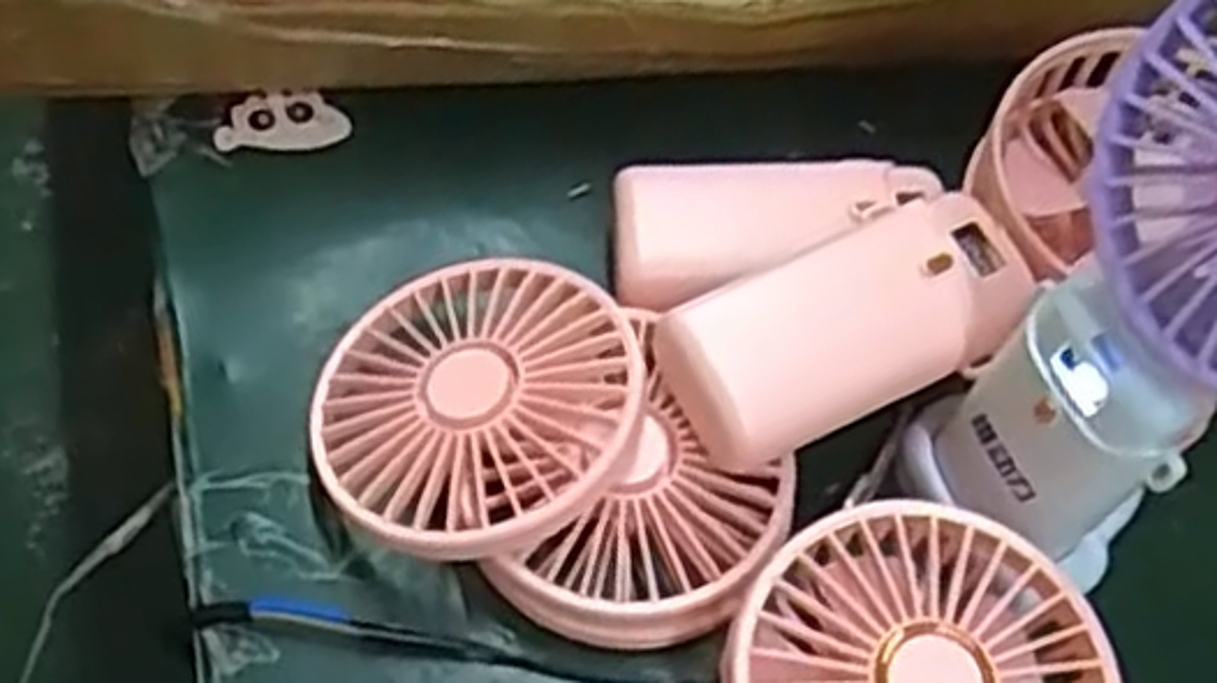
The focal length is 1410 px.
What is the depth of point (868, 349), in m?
0.346
